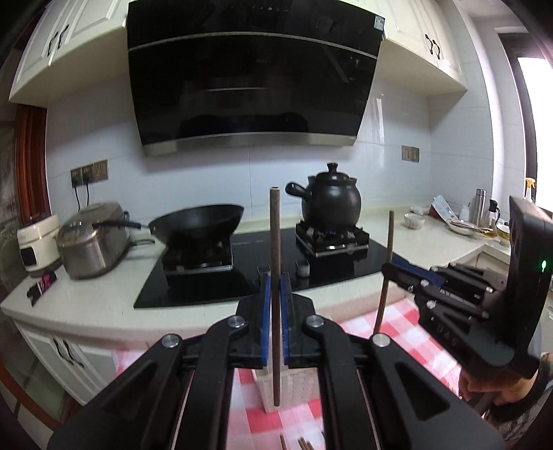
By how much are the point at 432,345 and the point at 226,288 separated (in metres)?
0.55

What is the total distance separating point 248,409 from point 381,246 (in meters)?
0.66

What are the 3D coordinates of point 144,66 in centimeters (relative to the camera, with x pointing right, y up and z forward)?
(-42.7, 52.5, 44.6)

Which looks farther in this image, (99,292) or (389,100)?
(389,100)

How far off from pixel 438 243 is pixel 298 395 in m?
0.80

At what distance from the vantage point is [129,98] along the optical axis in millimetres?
661

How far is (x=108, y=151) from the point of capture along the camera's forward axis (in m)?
0.71

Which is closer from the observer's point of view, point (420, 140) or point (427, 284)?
point (427, 284)

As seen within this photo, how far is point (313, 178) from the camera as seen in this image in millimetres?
676

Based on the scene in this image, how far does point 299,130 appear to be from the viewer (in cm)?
78.9

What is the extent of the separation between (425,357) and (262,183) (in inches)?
34.61

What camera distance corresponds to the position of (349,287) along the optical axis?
50.0 centimetres

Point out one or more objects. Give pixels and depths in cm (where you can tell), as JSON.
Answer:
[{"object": "counter", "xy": [86, 301]}, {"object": "brown chopstick", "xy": [275, 277]}, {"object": "black range hood", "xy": [255, 76], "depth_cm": 58.8}, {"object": "wok", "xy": [198, 221]}, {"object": "steel rice cooker", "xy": [92, 238], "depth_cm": 49.4}, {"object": "black clay pot", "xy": [329, 200], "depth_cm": 64.0}]

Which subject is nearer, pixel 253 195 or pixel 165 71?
pixel 165 71

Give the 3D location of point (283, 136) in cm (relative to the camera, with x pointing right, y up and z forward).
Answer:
(3.1, 36.3, 79.8)

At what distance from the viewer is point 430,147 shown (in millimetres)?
1100

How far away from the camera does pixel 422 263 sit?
1.857 ft

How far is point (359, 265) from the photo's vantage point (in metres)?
0.59
